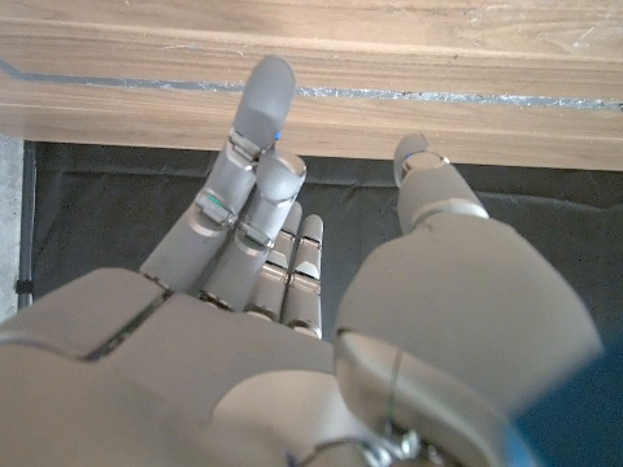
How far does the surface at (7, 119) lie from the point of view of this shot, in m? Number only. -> 0.404
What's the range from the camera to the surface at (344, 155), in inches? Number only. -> 22.1
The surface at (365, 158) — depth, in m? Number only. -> 0.589
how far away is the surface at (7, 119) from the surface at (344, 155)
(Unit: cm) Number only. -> 54.7
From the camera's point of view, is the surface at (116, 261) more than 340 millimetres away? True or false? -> True
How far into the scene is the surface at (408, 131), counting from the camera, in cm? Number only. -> 43.9
